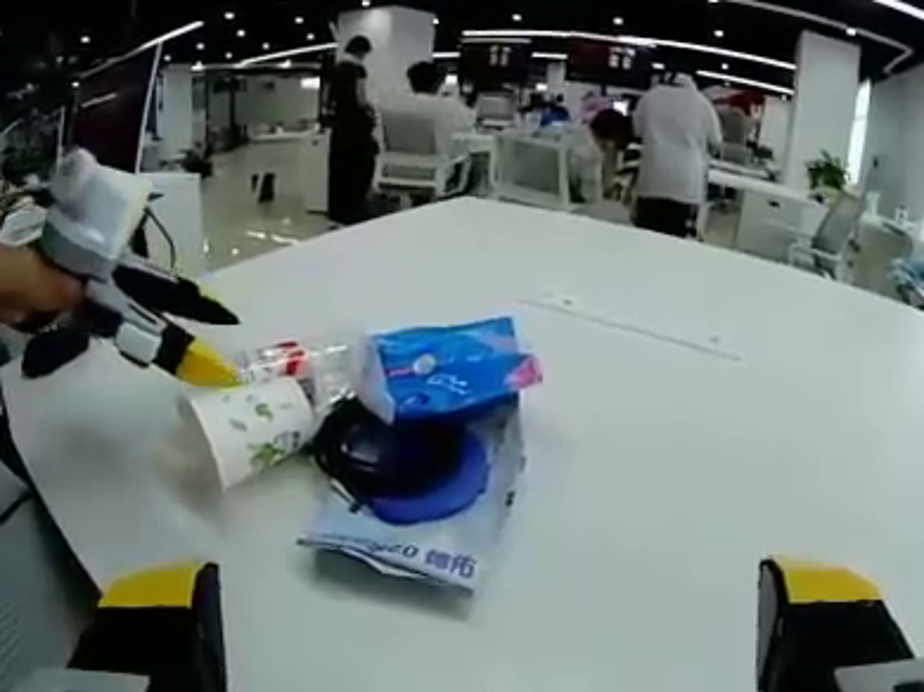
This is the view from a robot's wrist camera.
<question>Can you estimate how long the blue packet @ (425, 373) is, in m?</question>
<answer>0.130 meters</answer>
